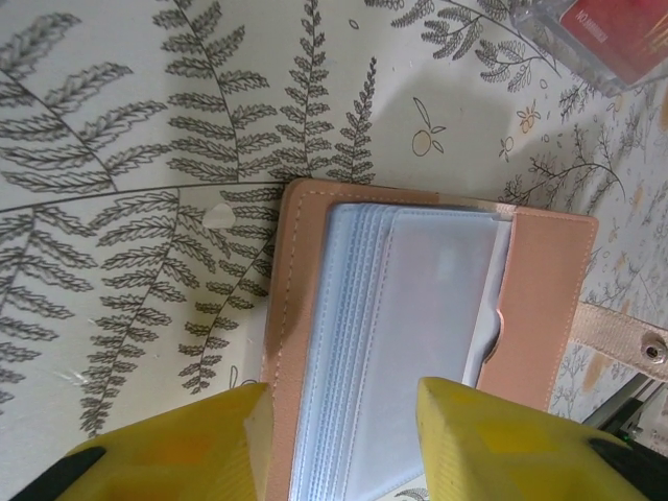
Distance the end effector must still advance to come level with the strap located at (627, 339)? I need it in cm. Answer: Roughly 7 cm.
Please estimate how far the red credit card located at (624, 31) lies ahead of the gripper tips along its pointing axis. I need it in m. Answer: 0.11 m forward.
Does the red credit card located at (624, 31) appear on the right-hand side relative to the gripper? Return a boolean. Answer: True
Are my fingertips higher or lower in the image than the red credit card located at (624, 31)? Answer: The fingertips are lower in the image.
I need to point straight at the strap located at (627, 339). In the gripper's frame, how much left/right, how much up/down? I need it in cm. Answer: Move the gripper 13 cm to the right and 4 cm down.
